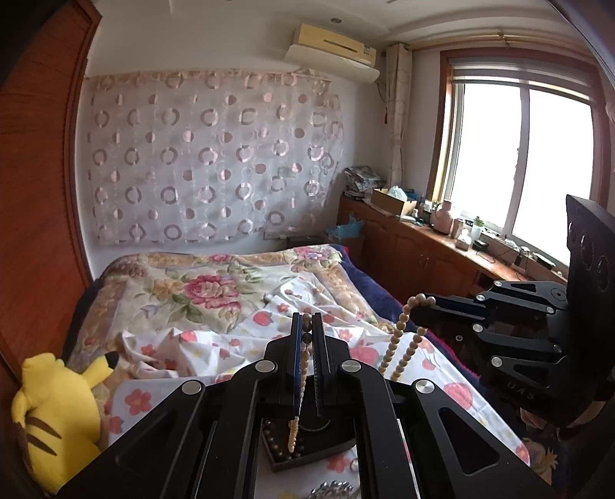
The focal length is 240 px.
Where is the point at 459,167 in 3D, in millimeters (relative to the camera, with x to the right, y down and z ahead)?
(1293, -789, 1582)

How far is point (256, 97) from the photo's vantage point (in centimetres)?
155.1

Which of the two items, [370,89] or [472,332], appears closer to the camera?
[472,332]

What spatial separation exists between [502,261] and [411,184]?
110.5 centimetres

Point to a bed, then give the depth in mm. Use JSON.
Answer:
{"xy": [215, 292], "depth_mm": 1027}

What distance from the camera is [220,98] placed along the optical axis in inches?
56.79

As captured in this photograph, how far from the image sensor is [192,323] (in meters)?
0.811

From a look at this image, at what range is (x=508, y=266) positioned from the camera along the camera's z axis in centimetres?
113.9

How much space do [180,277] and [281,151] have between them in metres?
1.353

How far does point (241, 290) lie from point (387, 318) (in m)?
0.683

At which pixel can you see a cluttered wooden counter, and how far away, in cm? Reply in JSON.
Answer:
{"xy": [442, 238], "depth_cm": 142.7}

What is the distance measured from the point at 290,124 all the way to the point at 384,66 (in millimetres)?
1221

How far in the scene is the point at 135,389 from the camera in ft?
0.944

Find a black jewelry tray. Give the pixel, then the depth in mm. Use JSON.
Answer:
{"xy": [304, 449], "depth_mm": 262}

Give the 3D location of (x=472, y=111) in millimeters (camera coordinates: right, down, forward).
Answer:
(1390, -1255, 1315)

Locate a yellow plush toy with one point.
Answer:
[58, 407]

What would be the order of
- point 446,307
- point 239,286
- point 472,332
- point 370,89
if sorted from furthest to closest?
point 370,89
point 239,286
point 446,307
point 472,332

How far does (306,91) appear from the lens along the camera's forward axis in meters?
1.673

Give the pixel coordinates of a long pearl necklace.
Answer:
(398, 338)

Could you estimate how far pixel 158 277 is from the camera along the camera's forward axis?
3.274 ft

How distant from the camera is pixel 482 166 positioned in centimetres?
138.2

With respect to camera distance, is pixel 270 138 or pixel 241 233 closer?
pixel 270 138
